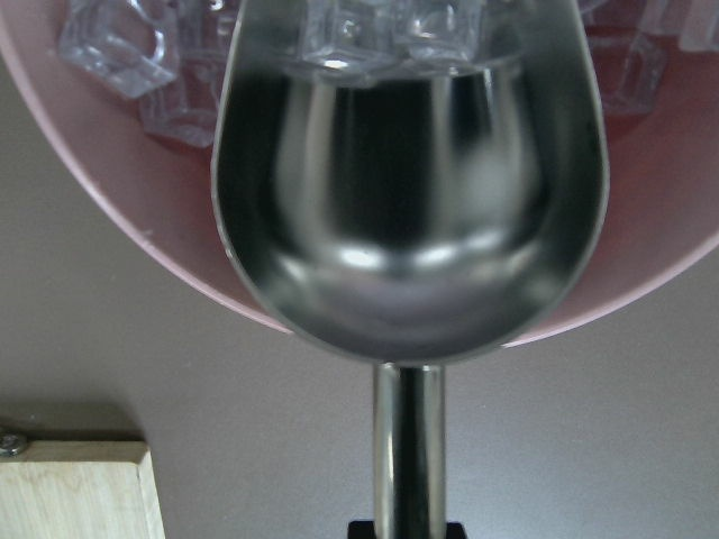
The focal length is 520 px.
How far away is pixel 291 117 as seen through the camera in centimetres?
14.7

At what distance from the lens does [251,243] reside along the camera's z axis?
137mm

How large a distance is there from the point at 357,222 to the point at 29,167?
159mm

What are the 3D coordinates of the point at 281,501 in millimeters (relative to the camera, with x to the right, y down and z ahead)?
(-45, 131, 292)

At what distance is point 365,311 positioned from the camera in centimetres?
13.6

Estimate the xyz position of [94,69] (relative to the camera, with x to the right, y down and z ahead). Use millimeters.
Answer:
(-81, -61, 158)

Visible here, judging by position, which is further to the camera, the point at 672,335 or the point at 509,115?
the point at 672,335

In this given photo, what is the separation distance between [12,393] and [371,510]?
199 mm

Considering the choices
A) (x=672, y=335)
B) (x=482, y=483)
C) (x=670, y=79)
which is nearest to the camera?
(x=670, y=79)

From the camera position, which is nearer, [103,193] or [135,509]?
[103,193]

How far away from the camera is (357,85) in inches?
5.73

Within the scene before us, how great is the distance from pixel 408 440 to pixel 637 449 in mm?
236

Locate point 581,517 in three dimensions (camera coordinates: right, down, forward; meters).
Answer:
(0.130, 0.147, 0.306)

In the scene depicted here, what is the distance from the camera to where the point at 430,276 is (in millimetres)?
142

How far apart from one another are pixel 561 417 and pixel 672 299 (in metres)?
0.08

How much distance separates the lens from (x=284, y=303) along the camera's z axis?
134 millimetres

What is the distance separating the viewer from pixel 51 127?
5.58 inches

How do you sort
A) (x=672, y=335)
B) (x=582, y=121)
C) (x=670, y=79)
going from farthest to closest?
(x=672, y=335) > (x=670, y=79) > (x=582, y=121)

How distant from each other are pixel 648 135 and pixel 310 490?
0.787 ft

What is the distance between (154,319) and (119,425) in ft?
0.22

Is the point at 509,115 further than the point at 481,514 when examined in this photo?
No

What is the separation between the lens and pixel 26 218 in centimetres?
22.6

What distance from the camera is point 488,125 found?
146 mm
